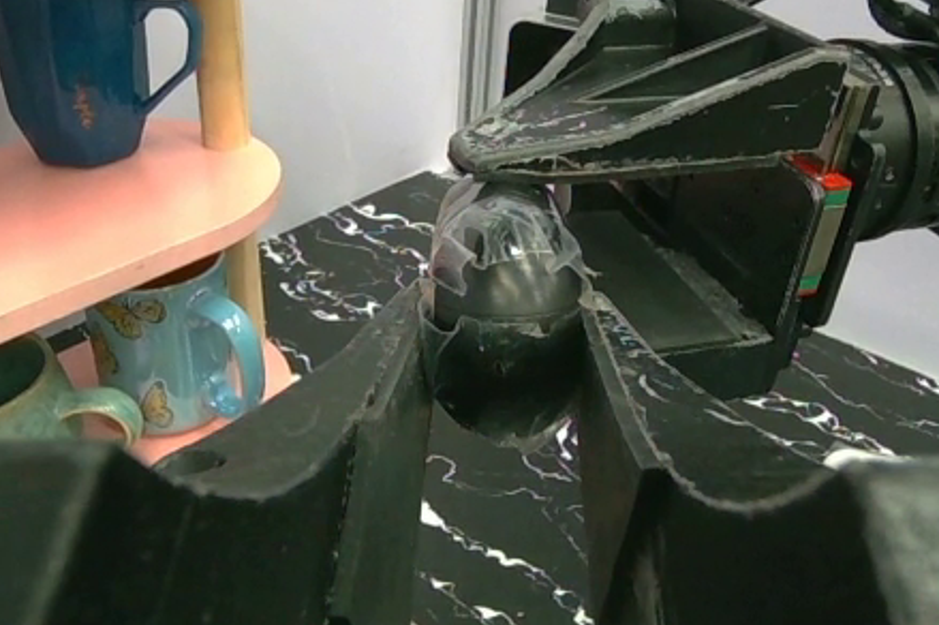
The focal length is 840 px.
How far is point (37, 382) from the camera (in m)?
0.446
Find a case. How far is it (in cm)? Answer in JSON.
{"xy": [505, 296], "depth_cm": 12.0}
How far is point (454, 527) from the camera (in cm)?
52.6
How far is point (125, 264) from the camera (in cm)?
41.4
